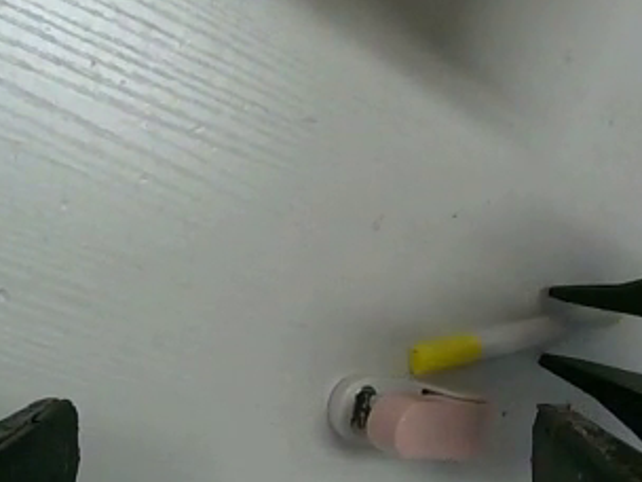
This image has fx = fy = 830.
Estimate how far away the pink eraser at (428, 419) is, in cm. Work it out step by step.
True size ~ 2.5 cm
Edge pixels: (428, 394), (428, 459)
Size in pixels = 459 - 394 = 65 px
Distance = focal length * true size / size in pixels = 830 * 2.5 / 65 = 31.9 cm
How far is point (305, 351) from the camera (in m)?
0.322
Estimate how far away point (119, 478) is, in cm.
29.1
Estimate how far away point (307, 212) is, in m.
0.312
